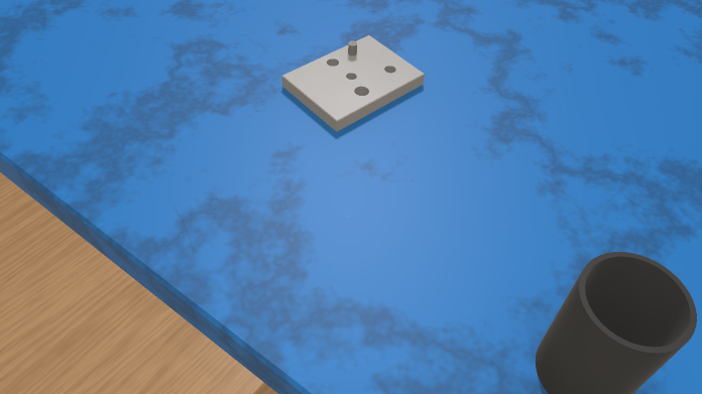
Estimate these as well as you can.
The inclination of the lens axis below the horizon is 49°.
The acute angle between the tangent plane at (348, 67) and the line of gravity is 90°.
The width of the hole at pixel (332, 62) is 9 mm.
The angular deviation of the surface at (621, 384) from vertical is 1°.
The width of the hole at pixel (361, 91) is 10 mm.
